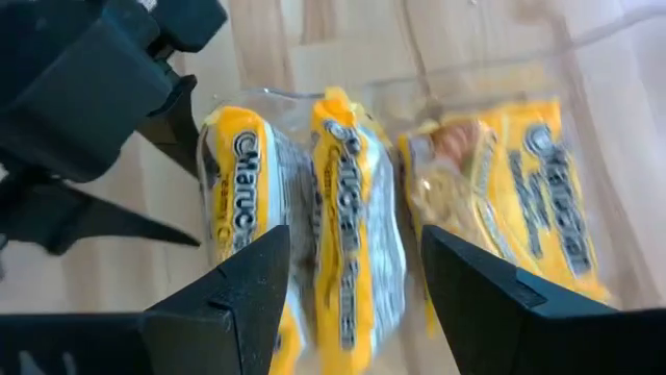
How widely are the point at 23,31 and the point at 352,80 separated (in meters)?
0.207

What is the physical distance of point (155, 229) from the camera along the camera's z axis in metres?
0.181

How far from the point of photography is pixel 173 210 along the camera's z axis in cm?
26.1

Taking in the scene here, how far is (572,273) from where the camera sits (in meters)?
0.211

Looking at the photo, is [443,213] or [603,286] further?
[603,286]

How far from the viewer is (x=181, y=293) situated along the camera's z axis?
65mm

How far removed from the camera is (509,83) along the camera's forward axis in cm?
25.9

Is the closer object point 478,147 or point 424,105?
point 478,147

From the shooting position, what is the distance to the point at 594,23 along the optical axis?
261 millimetres

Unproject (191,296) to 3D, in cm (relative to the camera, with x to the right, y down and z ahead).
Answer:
(-2.6, 2.1, 6.4)

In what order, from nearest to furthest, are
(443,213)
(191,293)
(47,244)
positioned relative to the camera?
(191,293)
(47,244)
(443,213)

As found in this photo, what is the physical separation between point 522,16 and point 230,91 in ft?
0.785

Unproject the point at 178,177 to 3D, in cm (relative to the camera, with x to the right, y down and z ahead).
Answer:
(-11.7, -0.7, 26.4)

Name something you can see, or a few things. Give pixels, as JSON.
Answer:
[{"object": "yellow packets", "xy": [349, 259]}]

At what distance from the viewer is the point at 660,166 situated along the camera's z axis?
247 millimetres

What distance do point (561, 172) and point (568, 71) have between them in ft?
0.306

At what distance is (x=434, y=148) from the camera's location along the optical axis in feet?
0.729
